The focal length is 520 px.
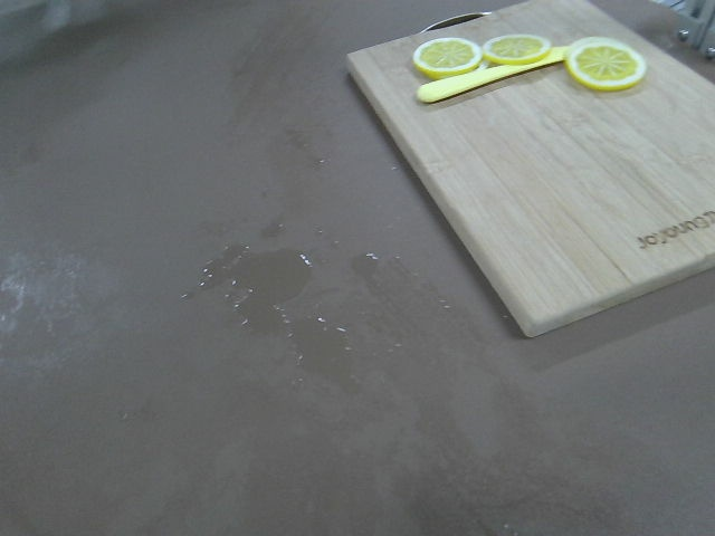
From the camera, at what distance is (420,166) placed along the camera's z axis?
0.38 meters

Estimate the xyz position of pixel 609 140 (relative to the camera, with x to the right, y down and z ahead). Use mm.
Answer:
(182, -92, 374)

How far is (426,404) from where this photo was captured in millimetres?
284

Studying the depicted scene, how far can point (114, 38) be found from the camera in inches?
24.58

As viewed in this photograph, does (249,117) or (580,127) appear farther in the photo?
(249,117)

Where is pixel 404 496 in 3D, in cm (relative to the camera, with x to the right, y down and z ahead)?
(2.3, 11.4, 25.5)

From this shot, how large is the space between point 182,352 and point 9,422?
0.353ft

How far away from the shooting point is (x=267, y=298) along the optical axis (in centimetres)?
34.4

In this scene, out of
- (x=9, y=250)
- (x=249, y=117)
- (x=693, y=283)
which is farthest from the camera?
(x=249, y=117)

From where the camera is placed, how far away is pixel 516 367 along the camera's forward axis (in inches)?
11.45

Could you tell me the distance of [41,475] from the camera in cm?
28.5

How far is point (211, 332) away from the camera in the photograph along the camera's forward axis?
33.2 centimetres

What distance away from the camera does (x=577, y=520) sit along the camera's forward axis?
0.785 feet

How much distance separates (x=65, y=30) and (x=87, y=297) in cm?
47.2

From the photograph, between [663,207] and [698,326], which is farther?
[663,207]

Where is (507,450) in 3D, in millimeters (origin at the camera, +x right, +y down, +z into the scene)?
(76, 94, 263)

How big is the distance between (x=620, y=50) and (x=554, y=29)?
2.73 inches

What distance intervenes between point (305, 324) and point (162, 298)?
0.347 feet

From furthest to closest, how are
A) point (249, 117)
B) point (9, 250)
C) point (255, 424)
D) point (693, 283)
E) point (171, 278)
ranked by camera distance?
point (249, 117) > point (9, 250) > point (171, 278) > point (693, 283) > point (255, 424)

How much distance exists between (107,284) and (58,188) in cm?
14.0

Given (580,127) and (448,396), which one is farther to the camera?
(580,127)

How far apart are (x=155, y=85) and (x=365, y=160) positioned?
10.63 inches

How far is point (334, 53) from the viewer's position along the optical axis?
53.4cm
